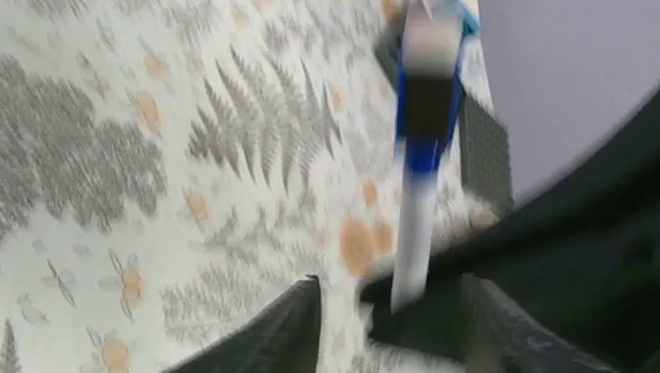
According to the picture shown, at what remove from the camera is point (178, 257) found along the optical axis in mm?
323

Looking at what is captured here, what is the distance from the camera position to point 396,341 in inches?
6.53

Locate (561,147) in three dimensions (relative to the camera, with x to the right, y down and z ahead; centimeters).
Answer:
(31.5, -5.4, 76.1)

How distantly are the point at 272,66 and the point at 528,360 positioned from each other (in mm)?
363

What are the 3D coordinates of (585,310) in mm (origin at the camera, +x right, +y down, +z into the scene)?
(71, 35, 153)

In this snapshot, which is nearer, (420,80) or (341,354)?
(420,80)

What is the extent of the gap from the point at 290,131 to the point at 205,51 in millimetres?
80

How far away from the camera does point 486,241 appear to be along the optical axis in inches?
6.52

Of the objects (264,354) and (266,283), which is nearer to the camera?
(264,354)

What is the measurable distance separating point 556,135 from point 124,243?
0.63m

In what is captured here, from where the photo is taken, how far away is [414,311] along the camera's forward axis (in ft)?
0.53

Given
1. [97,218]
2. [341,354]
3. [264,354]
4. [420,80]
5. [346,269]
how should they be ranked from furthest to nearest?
[346,269] → [341,354] → [97,218] → [420,80] → [264,354]

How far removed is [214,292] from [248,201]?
6.4 centimetres

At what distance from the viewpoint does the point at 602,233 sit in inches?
5.97

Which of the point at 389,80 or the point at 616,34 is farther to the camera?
the point at 616,34

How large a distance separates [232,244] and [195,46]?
0.12 metres

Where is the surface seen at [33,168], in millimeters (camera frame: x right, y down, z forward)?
(-130, -7, 274)

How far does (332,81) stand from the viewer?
47.6 cm

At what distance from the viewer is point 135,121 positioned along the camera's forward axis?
32.2cm

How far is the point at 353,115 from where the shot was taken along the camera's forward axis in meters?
0.49

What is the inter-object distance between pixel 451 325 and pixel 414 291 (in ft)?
0.05

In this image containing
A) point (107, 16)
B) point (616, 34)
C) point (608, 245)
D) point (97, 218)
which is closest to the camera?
point (608, 245)

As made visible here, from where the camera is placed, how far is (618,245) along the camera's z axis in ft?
0.48
